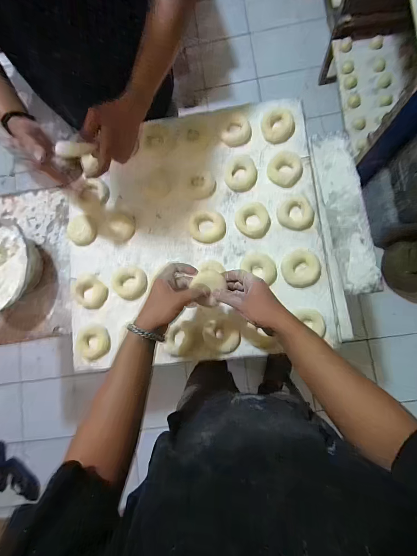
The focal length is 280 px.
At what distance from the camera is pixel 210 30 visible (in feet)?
5.352

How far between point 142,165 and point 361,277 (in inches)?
22.59

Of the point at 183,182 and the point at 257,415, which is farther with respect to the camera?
the point at 183,182

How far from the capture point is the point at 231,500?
0.312m

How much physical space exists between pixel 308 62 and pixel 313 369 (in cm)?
193.2

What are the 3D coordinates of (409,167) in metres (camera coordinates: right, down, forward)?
(0.744, -0.407, 1.025)

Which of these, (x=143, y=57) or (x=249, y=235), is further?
(x=249, y=235)

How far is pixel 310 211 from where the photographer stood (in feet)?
1.968

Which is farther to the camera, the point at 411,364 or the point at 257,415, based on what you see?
the point at 411,364

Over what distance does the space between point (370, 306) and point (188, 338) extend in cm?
112.5

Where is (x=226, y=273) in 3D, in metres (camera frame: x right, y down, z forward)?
(0.033, -0.008, 0.514)

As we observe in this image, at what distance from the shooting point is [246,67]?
5.477ft

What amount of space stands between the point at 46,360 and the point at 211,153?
1557 mm

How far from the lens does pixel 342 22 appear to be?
1255 millimetres

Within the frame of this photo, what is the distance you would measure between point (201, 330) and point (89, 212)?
385mm

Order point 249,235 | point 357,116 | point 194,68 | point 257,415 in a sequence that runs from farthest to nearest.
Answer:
point 194,68 → point 357,116 → point 249,235 → point 257,415

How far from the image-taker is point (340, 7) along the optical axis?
1.235 m

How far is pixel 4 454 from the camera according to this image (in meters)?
1.519

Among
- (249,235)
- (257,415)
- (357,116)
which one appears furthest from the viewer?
(357,116)

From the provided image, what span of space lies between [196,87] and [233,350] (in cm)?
157.4

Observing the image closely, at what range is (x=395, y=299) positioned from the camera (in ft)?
4.637

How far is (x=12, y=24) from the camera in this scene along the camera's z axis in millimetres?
550

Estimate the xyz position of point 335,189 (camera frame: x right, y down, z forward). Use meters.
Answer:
(0.301, -0.209, 0.656)
